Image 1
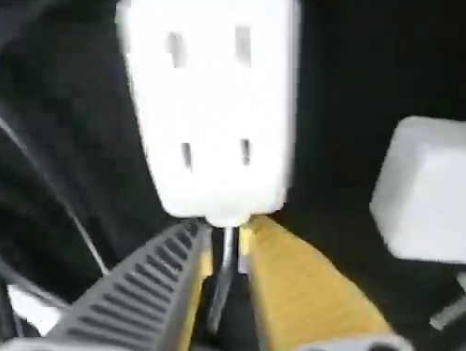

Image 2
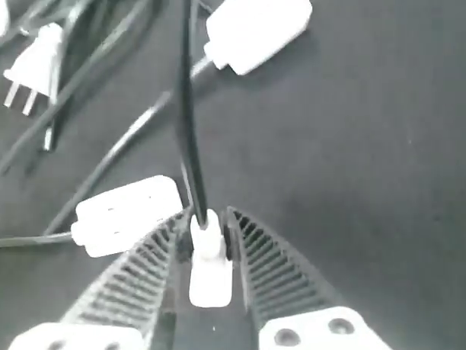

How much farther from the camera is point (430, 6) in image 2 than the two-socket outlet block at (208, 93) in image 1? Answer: 105 mm
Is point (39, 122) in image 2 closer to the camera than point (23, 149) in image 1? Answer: nope
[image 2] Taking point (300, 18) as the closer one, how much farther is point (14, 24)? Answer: 28 mm
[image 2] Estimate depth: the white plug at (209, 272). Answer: 127 mm
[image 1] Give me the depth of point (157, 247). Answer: 104 mm
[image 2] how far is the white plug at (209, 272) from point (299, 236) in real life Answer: 70 mm
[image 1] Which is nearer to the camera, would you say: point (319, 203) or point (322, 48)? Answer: point (322, 48)
